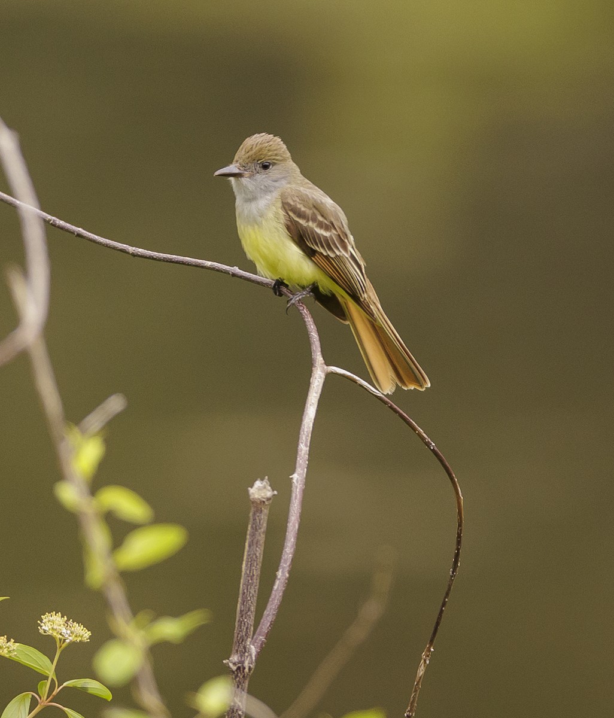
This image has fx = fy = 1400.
| the bare twig near (x=298, y=480) depth value | 88.7 cm. |
| the bare twig near (x=298, y=480)–the surface at (x=99, y=565) distance | 19.8 cm. |
| camera-to-green leaf near (x=149, y=545) distance | 73.1 cm. |
| depth to the surface at (x=29, y=297) | 72.4 cm. |
| the surface at (x=99, y=565) distance from lens | 71.9 cm. |
